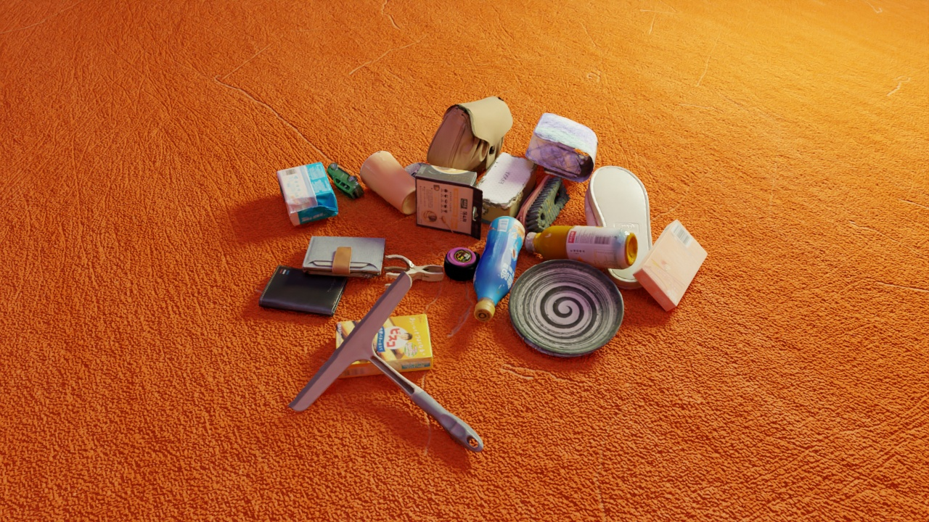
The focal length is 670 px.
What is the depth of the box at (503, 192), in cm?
127.4
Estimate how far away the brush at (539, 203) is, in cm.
122.7
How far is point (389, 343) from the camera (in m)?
0.973
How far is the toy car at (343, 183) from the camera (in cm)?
128.9
